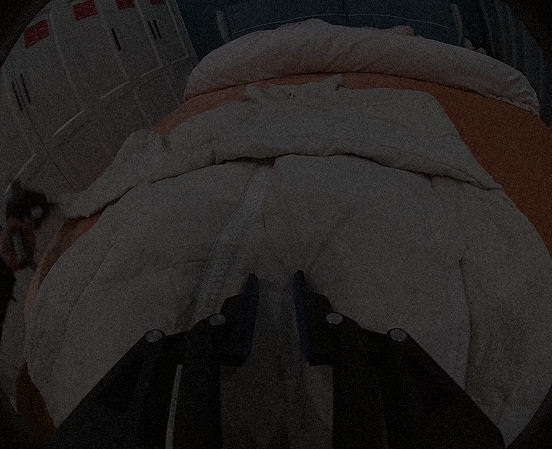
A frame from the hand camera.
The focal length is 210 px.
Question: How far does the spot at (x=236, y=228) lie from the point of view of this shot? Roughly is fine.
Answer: 5 inches.

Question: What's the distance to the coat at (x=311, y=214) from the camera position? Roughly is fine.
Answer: 5 inches.

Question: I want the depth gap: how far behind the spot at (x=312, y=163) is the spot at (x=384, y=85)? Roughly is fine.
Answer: 10 inches.

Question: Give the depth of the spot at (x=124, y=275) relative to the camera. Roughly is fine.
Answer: 5 inches.

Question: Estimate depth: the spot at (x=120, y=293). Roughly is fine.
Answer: 4 inches.

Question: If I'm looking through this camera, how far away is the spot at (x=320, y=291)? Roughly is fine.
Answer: 4 inches.

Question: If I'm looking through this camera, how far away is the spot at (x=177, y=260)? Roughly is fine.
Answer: 5 inches.

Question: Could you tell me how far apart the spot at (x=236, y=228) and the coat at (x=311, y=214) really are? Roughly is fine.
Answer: 2 inches.

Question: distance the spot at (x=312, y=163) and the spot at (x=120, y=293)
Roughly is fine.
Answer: 7 inches.

